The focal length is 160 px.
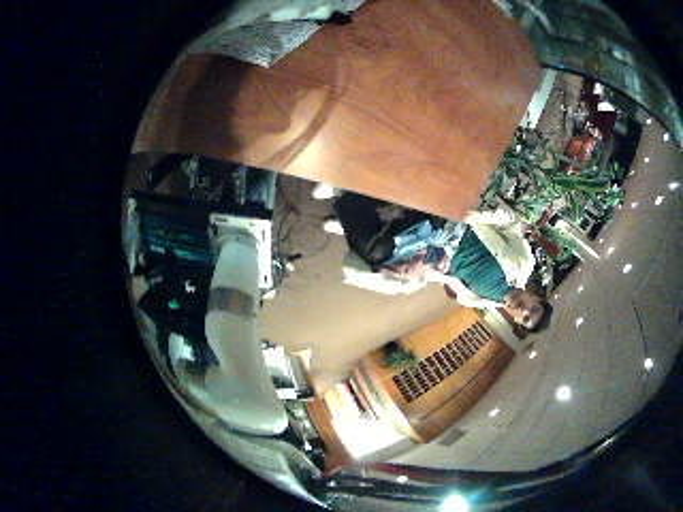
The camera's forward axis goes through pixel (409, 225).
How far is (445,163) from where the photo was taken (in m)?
0.32

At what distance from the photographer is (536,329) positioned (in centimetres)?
57.1

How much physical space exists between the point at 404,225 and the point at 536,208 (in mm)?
655

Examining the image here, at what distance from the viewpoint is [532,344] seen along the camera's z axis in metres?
3.56

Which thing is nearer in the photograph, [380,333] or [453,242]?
[453,242]

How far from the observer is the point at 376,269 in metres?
0.59

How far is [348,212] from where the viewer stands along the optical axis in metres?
0.73

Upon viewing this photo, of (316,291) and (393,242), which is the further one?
(316,291)

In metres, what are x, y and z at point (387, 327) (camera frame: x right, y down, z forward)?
(-0.473, 2.161, 3.026)

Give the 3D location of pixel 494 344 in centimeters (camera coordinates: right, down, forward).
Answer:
(285.9, 403.5, 422.4)

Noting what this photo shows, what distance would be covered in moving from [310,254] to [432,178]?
1.22 m

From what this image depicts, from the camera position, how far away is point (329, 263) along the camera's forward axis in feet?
4.28

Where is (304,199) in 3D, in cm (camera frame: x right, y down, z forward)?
(-66.1, -16.3, 88.5)

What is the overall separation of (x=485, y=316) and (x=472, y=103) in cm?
652.2

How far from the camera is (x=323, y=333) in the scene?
6.410 ft

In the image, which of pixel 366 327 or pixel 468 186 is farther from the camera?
pixel 366 327

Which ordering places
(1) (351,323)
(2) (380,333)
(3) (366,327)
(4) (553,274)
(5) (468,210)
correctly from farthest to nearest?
(4) (553,274) > (2) (380,333) > (3) (366,327) > (1) (351,323) > (5) (468,210)

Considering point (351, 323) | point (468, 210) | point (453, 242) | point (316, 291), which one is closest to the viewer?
point (468, 210)

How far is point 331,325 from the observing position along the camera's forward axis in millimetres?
1920

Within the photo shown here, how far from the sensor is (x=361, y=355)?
344.4 cm

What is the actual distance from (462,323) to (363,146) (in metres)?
6.03

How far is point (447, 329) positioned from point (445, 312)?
2.042 feet

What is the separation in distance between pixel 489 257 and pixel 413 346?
453.1cm
